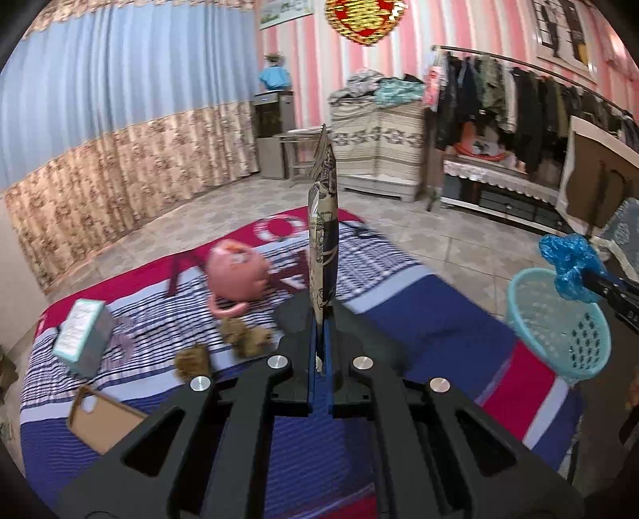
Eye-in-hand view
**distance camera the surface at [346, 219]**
~0.50 m

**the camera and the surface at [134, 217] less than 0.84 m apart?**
no

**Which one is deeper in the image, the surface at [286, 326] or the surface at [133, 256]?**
the surface at [133, 256]

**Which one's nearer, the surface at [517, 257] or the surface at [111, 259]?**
the surface at [517, 257]

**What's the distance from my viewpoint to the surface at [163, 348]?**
~0.25 m

